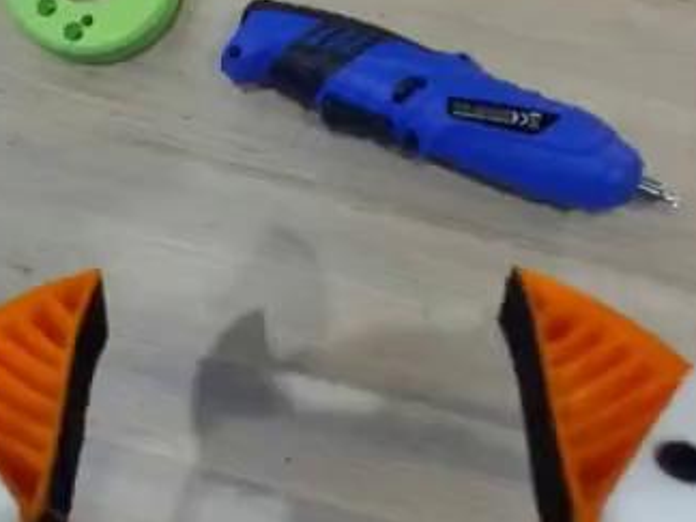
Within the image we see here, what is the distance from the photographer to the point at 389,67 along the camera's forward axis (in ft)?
1.194

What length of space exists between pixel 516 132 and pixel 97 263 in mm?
214

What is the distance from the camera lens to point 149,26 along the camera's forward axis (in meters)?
0.386

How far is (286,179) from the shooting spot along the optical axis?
40.1cm

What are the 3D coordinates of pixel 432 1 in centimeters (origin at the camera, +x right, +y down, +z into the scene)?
(4.4, -13.7, 41.5)

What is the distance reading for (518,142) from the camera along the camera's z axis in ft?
1.187

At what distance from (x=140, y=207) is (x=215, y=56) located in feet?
0.289

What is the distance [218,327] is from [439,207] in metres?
0.128

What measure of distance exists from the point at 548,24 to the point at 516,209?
100 millimetres

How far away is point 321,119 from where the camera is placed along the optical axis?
1.305 feet

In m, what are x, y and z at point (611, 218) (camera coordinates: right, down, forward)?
(0.132, -0.022, 0.409)

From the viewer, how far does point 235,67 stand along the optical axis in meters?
0.379

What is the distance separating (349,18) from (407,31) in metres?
0.044

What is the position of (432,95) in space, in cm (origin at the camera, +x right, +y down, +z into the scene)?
(3.8, -7.6, 36.3)

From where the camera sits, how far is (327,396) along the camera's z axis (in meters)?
0.392

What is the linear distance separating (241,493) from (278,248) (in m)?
0.123

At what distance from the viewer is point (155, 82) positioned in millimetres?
402

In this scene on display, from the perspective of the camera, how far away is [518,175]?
37.0cm
